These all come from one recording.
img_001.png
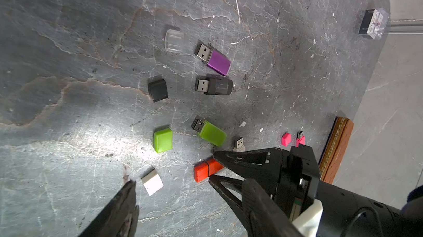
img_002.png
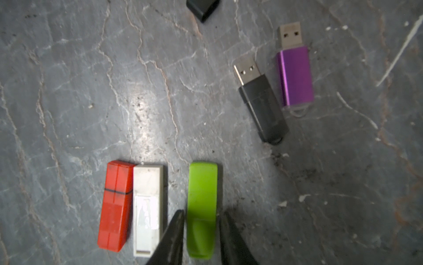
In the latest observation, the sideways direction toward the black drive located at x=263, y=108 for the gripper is right.
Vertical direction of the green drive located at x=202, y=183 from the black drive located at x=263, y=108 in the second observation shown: down
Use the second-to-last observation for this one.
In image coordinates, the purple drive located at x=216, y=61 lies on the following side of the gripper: right.
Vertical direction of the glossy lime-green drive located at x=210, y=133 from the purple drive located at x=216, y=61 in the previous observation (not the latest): down
